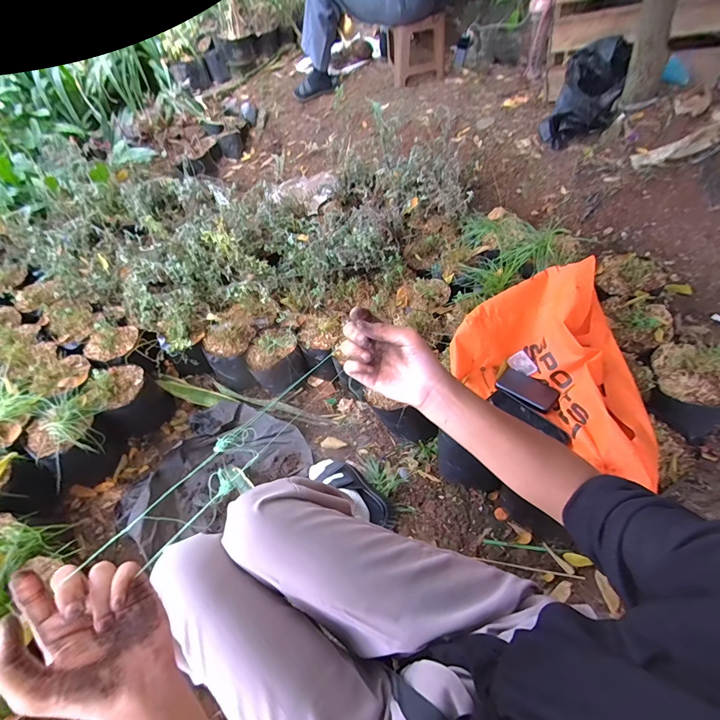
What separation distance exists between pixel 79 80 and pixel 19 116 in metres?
0.428

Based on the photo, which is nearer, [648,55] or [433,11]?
[648,55]

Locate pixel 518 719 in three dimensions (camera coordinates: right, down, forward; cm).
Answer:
(10.7, 24.3, 24.1)

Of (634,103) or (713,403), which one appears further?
(634,103)

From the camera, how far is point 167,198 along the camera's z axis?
4.399 feet

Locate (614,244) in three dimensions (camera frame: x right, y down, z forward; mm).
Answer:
(727, -330, 1017)

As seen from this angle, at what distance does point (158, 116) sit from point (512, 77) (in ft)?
5.783

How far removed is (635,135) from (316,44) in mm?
1469

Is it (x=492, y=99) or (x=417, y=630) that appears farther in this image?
(x=492, y=99)

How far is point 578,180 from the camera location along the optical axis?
3.808ft

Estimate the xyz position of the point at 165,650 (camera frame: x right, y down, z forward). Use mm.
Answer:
(-148, 220, 270)

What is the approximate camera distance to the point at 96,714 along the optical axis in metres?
0.231

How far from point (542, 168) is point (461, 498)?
1.158 metres

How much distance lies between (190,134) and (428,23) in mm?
1230

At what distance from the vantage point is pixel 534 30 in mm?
1603

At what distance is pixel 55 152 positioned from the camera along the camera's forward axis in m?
1.306

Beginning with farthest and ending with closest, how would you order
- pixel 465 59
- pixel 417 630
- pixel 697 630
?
pixel 465 59, pixel 417 630, pixel 697 630

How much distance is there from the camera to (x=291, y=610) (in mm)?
419

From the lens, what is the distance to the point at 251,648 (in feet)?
1.219

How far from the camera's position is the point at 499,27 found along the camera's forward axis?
6.080 ft

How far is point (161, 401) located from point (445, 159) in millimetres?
1136

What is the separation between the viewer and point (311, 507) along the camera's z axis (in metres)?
0.449

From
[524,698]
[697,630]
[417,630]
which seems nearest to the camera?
[697,630]
